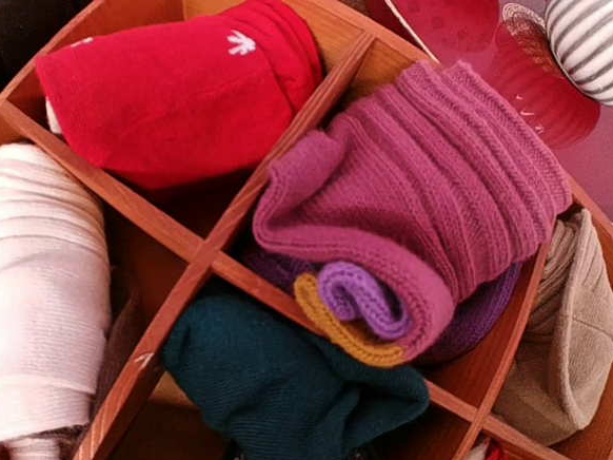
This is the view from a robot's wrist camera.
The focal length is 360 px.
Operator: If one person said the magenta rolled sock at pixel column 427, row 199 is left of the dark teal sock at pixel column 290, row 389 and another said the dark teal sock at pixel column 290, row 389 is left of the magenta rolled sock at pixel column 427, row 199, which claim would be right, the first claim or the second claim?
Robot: the second claim
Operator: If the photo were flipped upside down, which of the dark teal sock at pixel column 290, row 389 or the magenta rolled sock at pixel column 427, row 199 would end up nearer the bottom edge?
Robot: the magenta rolled sock
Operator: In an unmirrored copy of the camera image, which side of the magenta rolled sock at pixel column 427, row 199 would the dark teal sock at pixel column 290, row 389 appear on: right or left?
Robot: left
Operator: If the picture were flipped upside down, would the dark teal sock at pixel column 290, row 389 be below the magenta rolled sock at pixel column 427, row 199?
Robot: no
